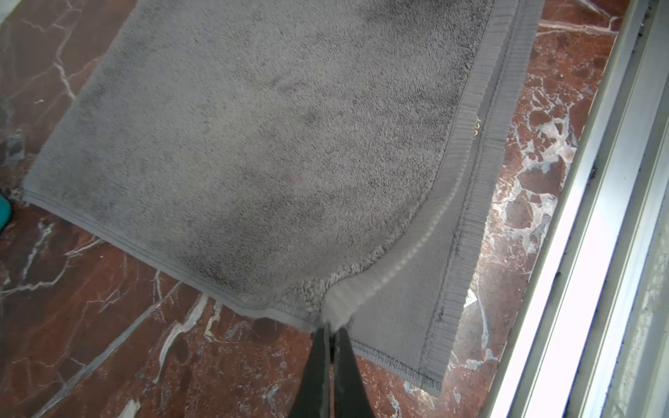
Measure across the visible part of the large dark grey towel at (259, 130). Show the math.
Physical size ≈ 42.7 cm
Endpoints: (89, 82), (490, 196)
Apparent size = √((490 − 89)² + (196 − 82)²) = 417 px
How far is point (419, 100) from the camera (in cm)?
20.2
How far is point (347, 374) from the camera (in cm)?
6.9
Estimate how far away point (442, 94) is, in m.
0.203
